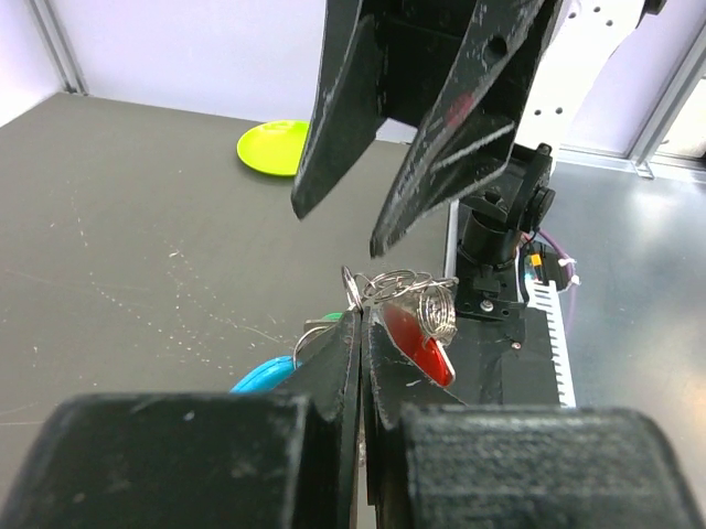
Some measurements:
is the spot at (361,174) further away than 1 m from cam nope
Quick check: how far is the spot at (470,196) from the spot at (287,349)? 0.234 m
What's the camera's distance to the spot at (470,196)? 0.425 m
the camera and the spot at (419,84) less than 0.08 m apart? nope
